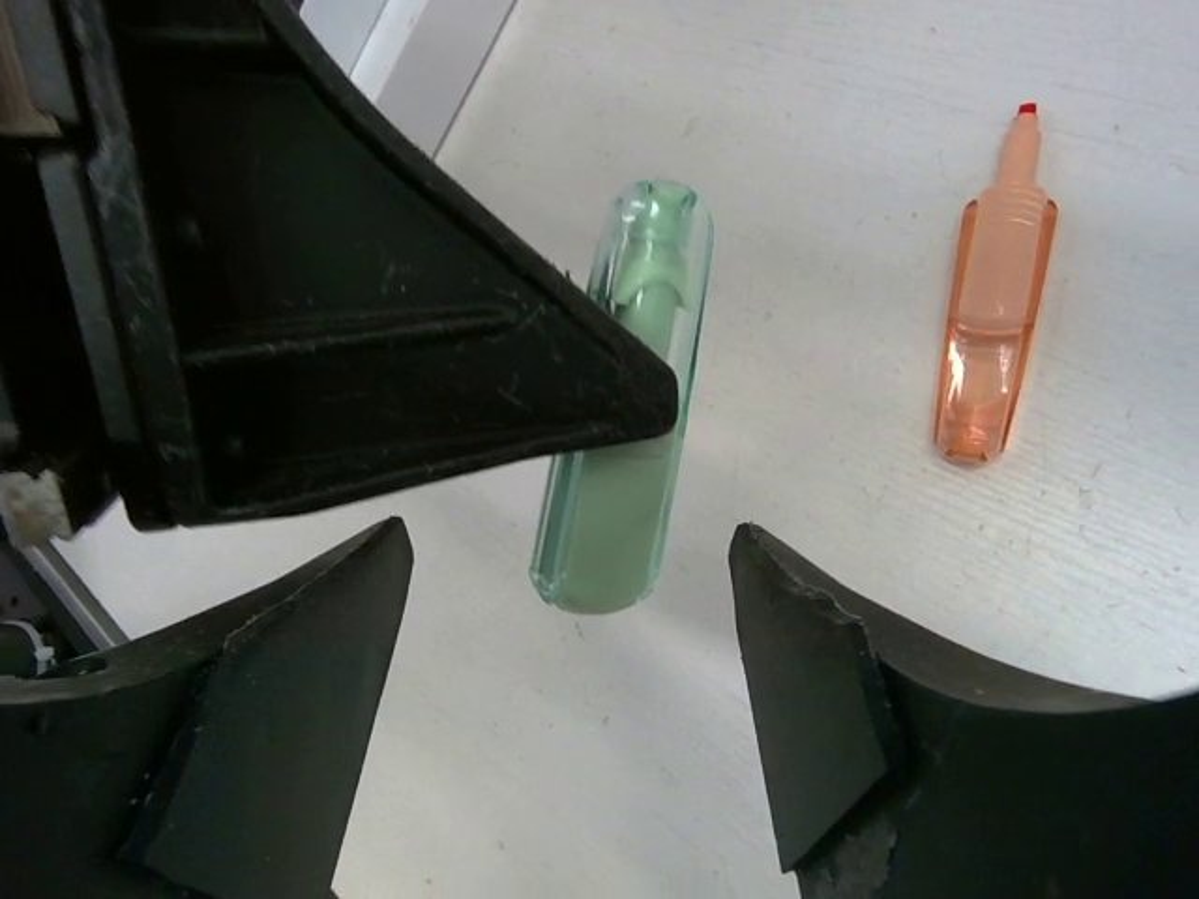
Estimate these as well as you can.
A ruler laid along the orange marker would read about 0.119 m.
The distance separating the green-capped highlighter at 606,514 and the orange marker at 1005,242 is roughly 0.168 m.
